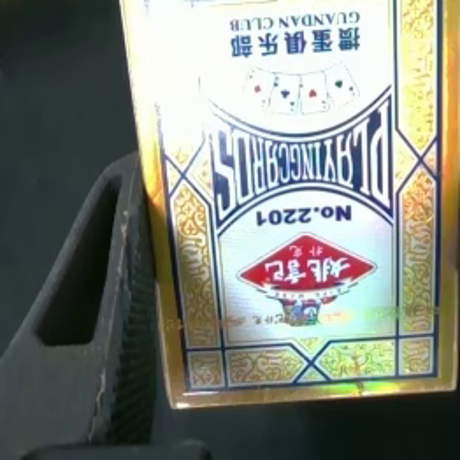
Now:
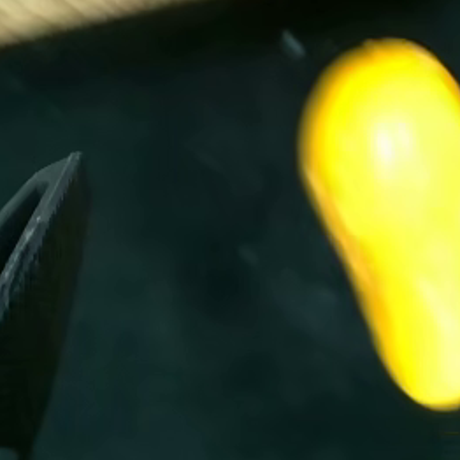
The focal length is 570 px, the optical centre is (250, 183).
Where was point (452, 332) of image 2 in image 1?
out of view
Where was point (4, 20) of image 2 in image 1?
out of view
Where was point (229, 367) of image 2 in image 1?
out of view
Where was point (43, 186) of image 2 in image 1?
on the gripper
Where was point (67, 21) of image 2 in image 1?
out of view
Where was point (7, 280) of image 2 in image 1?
on the gripper
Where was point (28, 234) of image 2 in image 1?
on the gripper
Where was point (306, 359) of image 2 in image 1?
out of view
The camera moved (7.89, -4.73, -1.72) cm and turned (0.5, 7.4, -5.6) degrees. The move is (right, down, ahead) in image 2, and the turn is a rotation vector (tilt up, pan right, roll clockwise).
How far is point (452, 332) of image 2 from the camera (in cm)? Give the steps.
In image 1: out of view, so can't triangulate
Estimated depth: about 17.6 cm
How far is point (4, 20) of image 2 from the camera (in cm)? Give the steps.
In image 1: out of view, so can't triangulate
Estimated depth: about 17.8 cm
